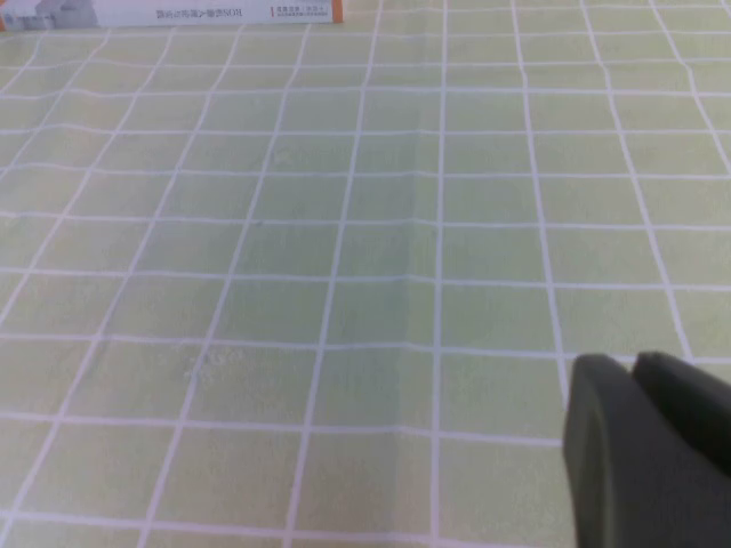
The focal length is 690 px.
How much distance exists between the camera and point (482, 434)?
24.7 centimetres

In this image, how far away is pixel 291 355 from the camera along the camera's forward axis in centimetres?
27.8

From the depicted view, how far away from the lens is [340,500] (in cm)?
23.3

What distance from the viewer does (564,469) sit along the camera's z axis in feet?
0.770

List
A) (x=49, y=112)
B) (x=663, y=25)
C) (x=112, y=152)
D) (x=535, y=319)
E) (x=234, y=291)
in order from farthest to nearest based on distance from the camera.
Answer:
(x=663, y=25), (x=49, y=112), (x=112, y=152), (x=234, y=291), (x=535, y=319)

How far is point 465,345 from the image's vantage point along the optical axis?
0.906 feet

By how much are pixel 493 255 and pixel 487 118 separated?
0.377ft

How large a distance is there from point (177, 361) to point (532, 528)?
149 millimetres

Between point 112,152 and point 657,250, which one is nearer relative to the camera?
point 657,250

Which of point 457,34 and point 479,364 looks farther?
point 457,34

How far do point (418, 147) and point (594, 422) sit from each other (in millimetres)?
290

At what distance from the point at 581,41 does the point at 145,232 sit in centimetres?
30.2

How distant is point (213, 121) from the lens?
409 mm

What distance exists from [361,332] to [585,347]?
0.291 ft

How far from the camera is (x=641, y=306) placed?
0.285 m

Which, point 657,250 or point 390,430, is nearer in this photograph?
point 390,430

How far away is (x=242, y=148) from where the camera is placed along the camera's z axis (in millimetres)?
387

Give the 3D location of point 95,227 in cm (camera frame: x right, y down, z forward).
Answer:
(-12.9, -2.7, 34.5)

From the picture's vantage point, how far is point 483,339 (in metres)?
0.277

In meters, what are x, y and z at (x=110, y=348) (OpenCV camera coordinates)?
(-0.102, 0.028, 0.287)

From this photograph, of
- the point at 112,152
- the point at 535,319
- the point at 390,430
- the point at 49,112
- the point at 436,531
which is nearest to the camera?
the point at 436,531

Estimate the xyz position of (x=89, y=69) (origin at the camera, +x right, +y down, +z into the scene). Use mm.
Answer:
(-178, -142, 465)

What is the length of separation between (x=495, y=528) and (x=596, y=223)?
6.33 inches
